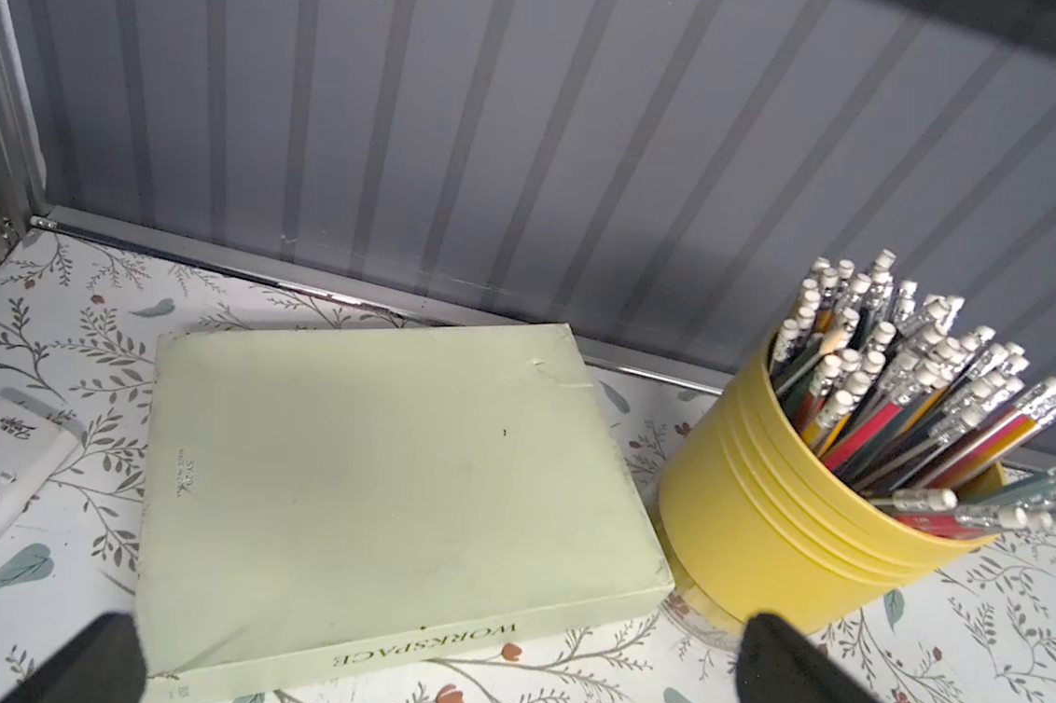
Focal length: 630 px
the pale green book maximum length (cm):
26
